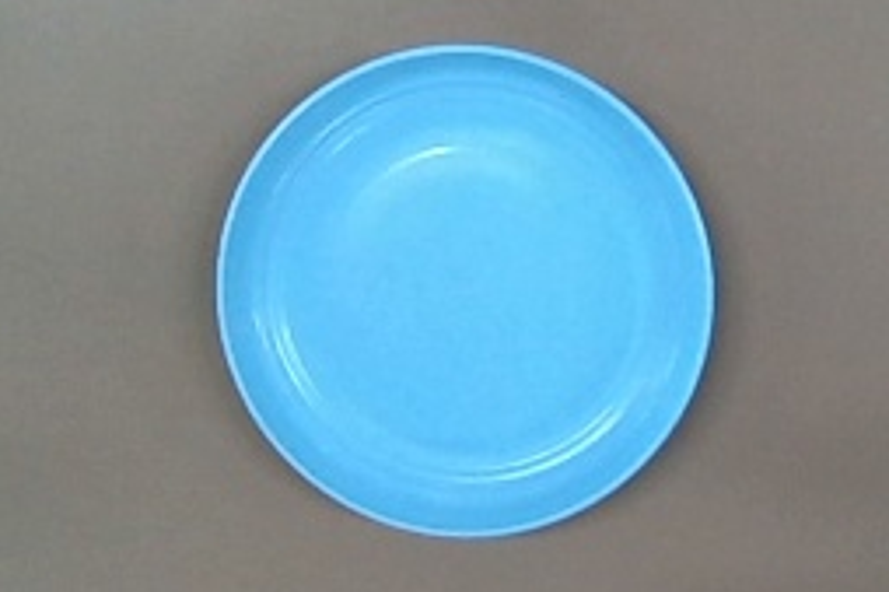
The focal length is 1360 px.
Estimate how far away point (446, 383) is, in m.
0.566
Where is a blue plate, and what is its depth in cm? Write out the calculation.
Position in the image: (467, 253)
Opposite edges: (218, 290), (712, 290)
Span in the image = 712 − 218 = 494 px
Actual span ≈ 19.9 cm
Distance from the camera = focal length × actual span ÷ span in the image = 1360 × 19.9 ÷ 494 = 54.8 cm
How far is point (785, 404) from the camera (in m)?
0.570
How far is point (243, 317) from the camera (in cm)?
55.1
